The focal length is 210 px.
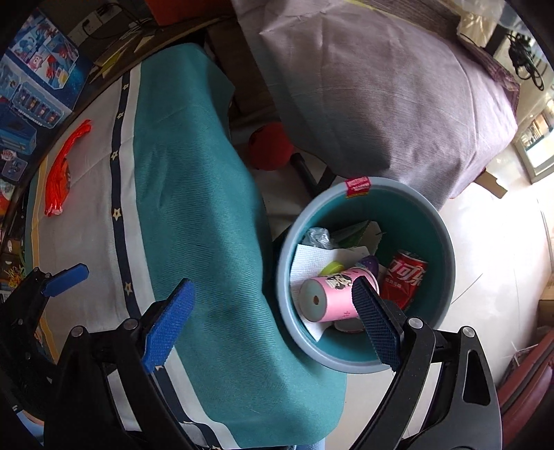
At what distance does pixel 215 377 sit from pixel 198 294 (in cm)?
8.7

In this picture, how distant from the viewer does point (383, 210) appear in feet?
0.95

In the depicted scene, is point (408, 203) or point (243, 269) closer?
point (243, 269)

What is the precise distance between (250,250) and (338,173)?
0.741 ft

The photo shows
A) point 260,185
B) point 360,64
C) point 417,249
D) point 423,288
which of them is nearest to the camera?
point 360,64

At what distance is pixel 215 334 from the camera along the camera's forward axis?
0.17 metres

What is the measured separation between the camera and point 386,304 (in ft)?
0.27

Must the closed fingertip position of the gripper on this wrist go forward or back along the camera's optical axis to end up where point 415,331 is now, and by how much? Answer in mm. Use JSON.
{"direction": "back", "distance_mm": 69}

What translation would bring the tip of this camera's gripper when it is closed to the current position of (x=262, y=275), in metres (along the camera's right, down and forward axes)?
(-0.013, 0.015, 0.076)

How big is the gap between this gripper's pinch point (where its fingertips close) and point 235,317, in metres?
0.07

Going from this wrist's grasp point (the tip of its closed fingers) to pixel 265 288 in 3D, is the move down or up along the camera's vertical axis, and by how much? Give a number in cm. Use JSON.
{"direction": "down", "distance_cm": 2.7}

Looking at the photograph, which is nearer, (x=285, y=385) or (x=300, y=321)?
(x=285, y=385)

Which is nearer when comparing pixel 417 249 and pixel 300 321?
pixel 300 321

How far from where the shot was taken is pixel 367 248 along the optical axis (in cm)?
30.7

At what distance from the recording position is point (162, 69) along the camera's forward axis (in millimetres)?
258

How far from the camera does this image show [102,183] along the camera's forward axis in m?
0.22

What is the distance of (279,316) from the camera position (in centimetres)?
21.2

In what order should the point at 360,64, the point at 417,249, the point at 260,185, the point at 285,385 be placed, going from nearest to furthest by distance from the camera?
the point at 285,385 < the point at 360,64 < the point at 417,249 < the point at 260,185

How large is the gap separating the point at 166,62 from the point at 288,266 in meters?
0.40

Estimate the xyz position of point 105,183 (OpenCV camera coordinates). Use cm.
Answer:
(-23.1, -5.4, 22.1)

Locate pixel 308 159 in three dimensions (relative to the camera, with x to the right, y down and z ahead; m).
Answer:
(0.118, -0.216, 0.696)

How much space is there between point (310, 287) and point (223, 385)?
14.6 centimetres

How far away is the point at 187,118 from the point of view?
8.62 inches

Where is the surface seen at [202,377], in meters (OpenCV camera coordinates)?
(-0.071, 0.153, 0.161)

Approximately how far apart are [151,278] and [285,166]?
59.9 centimetres

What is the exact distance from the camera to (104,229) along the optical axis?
207 millimetres

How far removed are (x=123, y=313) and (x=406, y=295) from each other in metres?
0.36
